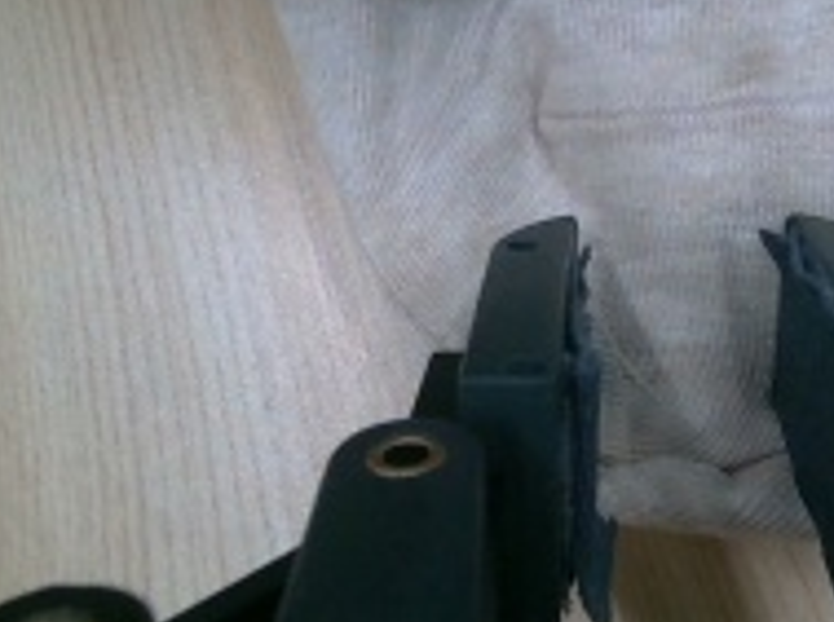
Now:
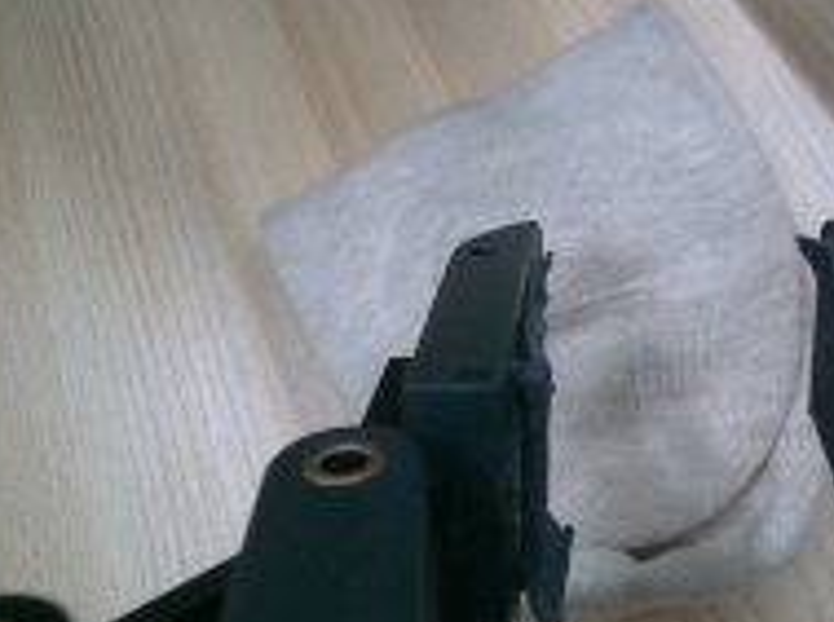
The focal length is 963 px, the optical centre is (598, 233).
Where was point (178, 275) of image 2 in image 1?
[142, 25]
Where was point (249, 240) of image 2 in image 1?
out of view
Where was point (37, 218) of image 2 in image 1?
out of view
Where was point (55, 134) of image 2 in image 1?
out of view
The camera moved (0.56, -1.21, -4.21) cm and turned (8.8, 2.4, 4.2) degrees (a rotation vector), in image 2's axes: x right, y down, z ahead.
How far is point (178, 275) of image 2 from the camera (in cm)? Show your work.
Same point in image 1: (142, 25)
Lens distortion: small
With the camera's turn undone = (142, 25) rotated by (-8.8, -2.4, -4.2) degrees = (92, 208)
Disparity in x = 92 - 178 = -86 px
Pixels from centre = 92 - 598 = -506 px
Depth = (focal length × move right - pixels from centre × move ahead) / disparity = (963 × 0.56 - (-506) × (-4.21)) / (-86) = (539.28 - 2130.26) / (-86) = -1590.98 / (-86) = 18.5 cm
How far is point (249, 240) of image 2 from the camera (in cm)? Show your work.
Same point in image 1: out of view, so can't triangulate
Depth by eye ≈ 18.8 cm
